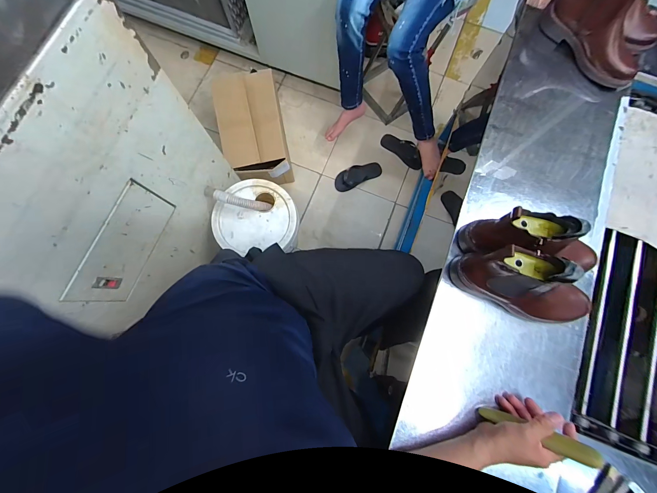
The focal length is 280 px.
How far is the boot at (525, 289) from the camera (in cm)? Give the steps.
Edges: (447, 264), (591, 303)
Real size ~ 25.3 cm
Size in the image = sqrt((591 - 447)**2 + (303 - 264)**2) = 149 px
Depth = focal length * real size / size in the image = 280 * 25.3 / 149 = 47.5 cm
